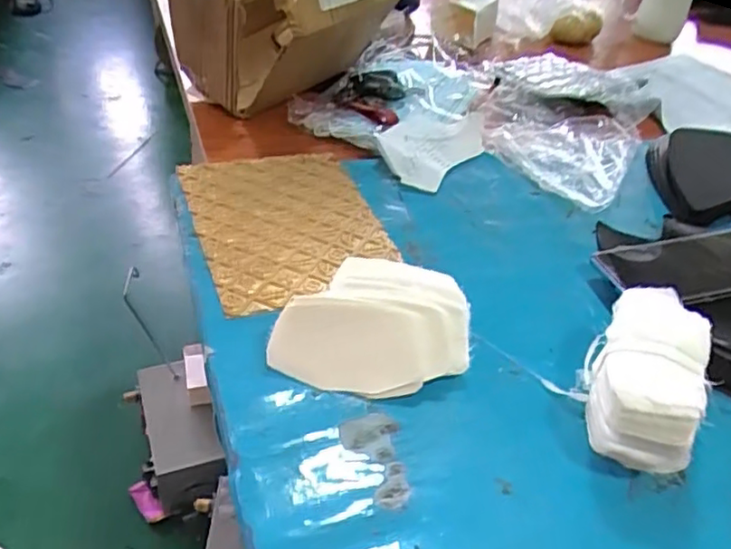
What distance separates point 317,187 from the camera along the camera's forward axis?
56.3 centimetres

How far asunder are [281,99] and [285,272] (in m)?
0.247

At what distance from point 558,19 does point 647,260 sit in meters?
0.503

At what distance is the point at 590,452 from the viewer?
0.394m

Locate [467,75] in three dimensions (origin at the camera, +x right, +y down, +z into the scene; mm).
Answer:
(111, -217, 705)

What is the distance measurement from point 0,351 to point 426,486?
125.3cm

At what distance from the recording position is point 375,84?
25.83 inches

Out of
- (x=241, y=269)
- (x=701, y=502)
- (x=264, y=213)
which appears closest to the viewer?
(x=701, y=502)

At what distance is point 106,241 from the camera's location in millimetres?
1620

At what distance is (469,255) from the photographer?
1.744 feet

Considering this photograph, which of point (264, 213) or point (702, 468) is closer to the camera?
point (702, 468)

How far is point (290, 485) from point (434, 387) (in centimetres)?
11.1

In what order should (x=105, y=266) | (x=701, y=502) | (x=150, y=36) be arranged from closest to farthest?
(x=701, y=502) → (x=105, y=266) → (x=150, y=36)

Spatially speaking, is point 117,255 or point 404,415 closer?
point 404,415

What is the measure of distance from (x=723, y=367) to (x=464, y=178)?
0.269m

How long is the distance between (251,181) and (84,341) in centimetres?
89.7

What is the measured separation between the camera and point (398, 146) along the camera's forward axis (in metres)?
0.601

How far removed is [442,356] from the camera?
0.413 metres

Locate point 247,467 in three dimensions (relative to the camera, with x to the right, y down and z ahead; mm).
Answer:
(-67, 109, 365)

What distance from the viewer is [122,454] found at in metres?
1.124

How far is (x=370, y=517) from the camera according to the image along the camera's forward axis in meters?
0.349

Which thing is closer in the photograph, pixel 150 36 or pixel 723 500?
pixel 723 500

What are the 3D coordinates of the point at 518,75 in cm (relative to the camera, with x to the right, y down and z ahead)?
(17.5, -22.7, 73.8)
